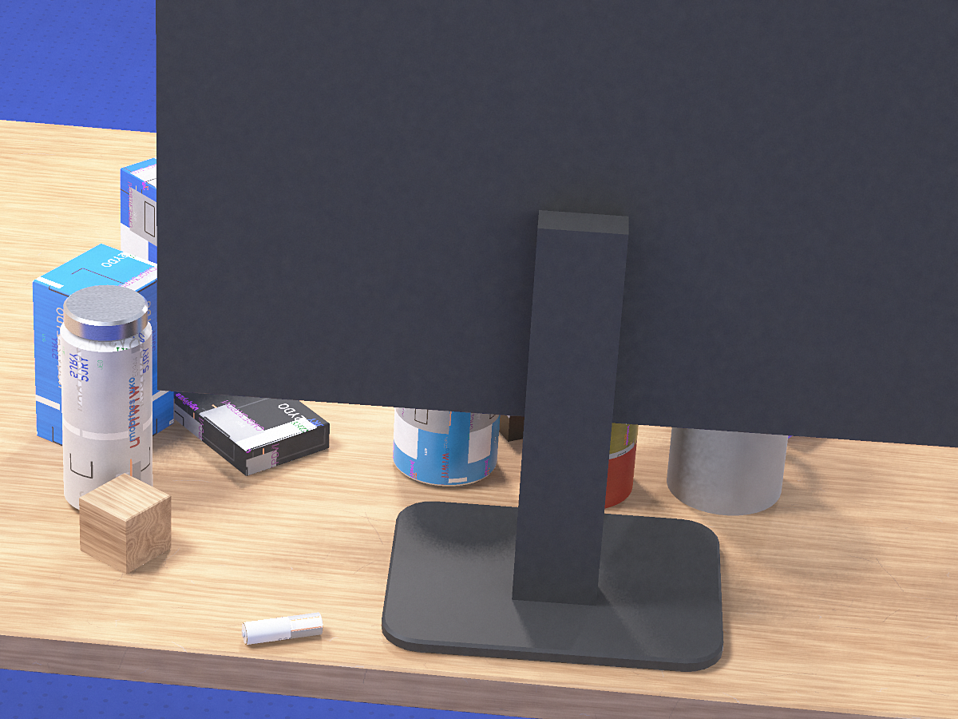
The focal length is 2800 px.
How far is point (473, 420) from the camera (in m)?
1.934
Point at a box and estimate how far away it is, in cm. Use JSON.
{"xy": [252, 428], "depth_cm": 197.4}
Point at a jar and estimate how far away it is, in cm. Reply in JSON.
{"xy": [105, 388], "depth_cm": 184.7}
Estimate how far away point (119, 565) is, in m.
1.844
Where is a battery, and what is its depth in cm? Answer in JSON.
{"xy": [282, 628], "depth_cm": 178.0}
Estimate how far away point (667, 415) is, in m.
1.782
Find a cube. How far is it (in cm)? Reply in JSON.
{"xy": [124, 523], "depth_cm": 182.5}
